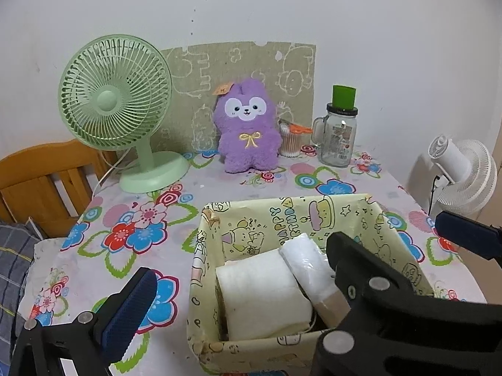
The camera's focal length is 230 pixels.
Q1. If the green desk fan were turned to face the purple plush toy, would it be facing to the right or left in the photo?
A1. right

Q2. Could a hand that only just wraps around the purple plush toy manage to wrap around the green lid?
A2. yes

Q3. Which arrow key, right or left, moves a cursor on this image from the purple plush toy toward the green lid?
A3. right

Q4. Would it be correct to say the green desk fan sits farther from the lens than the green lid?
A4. no

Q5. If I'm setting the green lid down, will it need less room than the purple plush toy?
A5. yes

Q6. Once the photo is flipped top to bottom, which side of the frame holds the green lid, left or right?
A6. right

